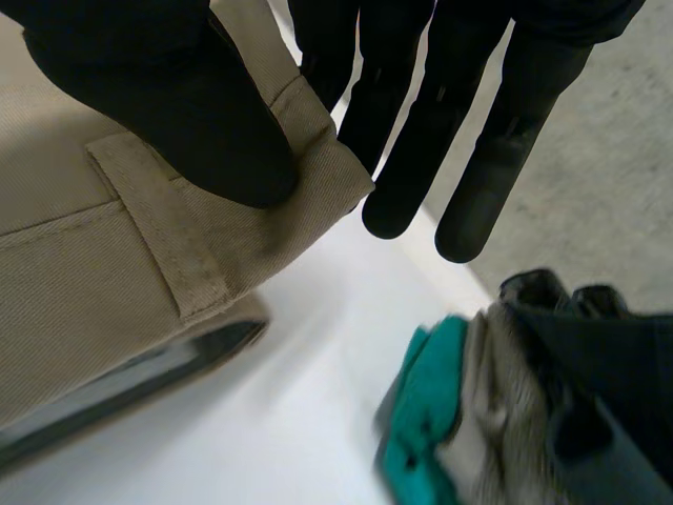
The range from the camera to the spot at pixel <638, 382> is 6.8 inches.
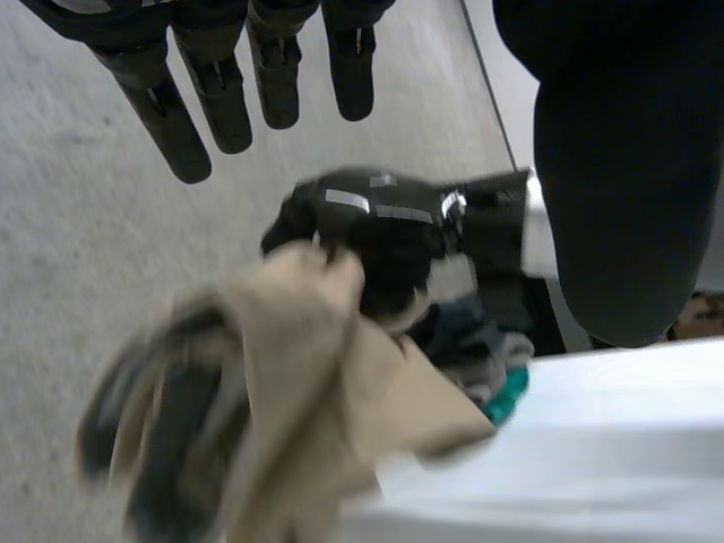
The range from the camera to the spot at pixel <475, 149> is 84.8 inches.
